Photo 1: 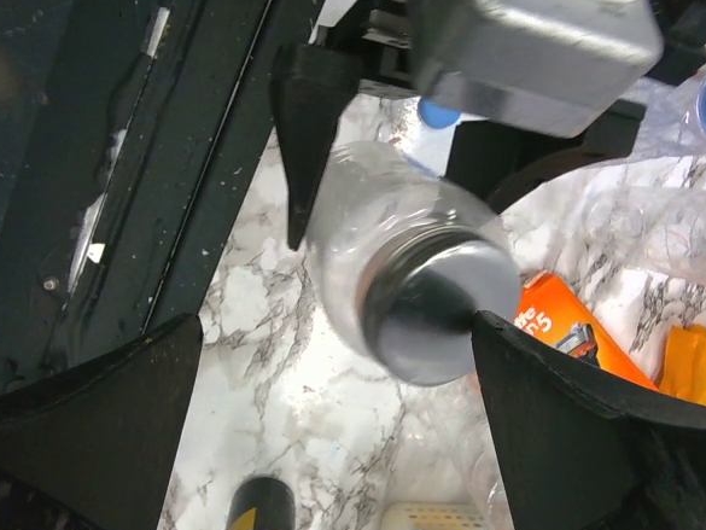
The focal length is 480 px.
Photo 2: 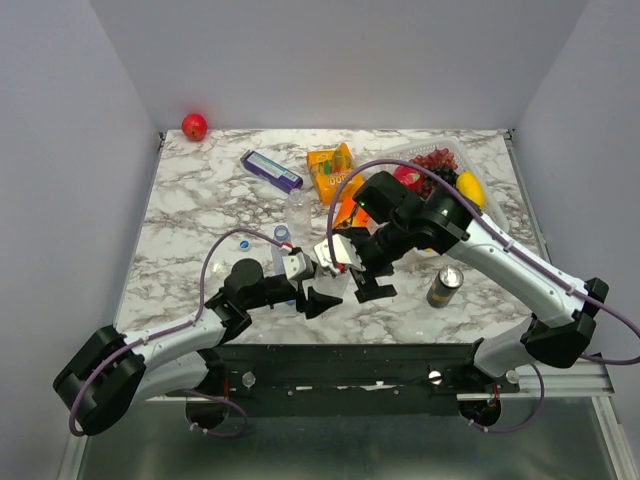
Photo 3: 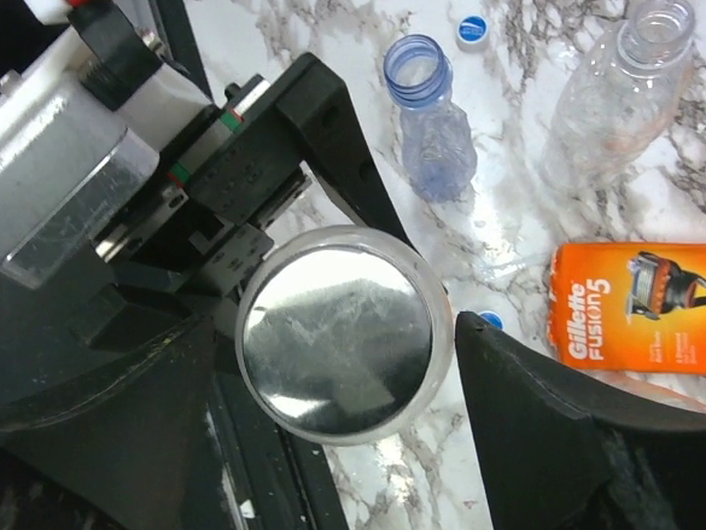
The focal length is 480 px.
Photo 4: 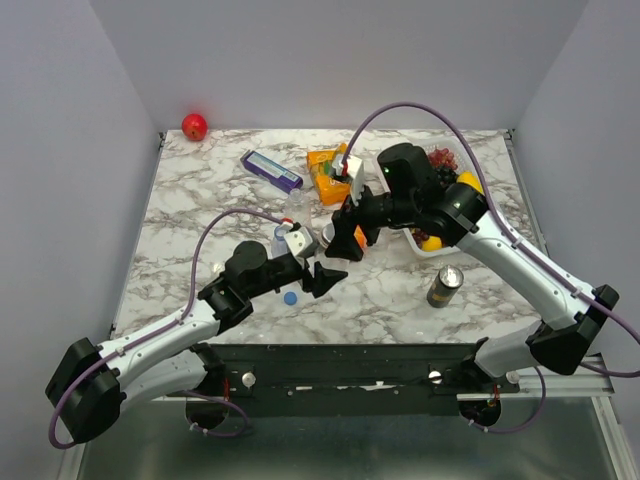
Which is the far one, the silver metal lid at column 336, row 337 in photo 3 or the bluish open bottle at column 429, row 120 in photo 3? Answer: The bluish open bottle.
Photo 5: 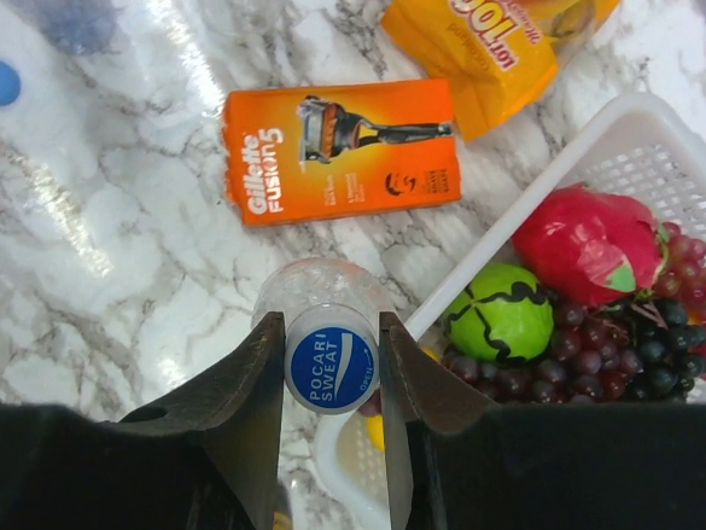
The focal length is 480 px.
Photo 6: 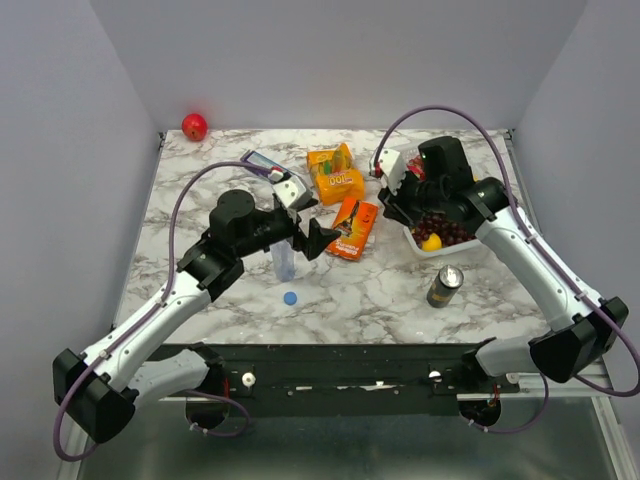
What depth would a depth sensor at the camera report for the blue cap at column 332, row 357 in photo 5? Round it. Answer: 14 cm.
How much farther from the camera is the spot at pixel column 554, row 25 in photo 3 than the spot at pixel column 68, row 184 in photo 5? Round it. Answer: 8 cm.
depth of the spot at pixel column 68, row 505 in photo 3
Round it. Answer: 7 cm.
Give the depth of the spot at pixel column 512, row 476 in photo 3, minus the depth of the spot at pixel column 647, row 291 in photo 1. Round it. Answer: -33 cm.
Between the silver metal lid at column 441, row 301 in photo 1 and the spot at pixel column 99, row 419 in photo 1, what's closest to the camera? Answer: The spot at pixel column 99, row 419 in photo 1.
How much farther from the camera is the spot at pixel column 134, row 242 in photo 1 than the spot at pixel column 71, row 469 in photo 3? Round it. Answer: 30 cm.
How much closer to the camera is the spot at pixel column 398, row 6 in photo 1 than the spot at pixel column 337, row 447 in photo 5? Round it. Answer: 16 cm.
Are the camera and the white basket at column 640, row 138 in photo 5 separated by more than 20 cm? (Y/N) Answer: Y.
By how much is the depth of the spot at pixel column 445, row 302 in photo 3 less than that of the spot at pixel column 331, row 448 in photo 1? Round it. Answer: 29 cm.
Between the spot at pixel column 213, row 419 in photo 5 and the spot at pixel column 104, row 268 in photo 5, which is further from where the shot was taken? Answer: The spot at pixel column 104, row 268 in photo 5.
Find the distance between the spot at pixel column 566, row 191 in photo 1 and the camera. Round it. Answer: 40 cm.
